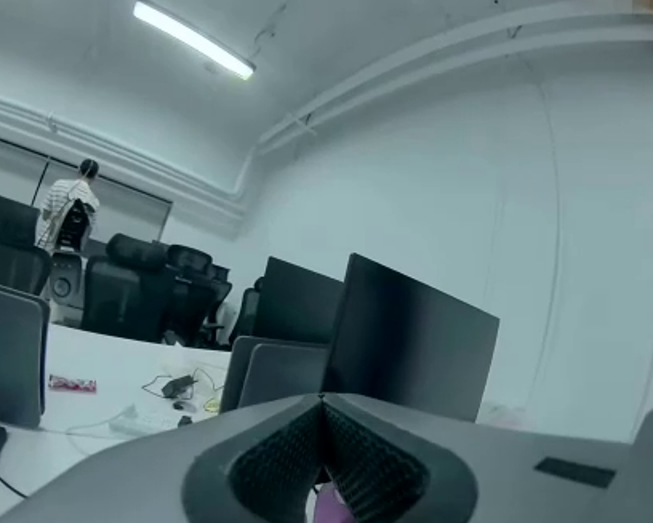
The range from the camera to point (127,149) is 2105 millimeters.
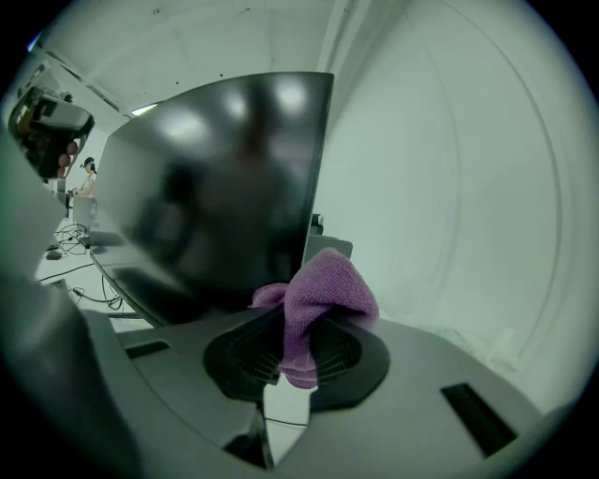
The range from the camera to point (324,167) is 2532 millimeters.
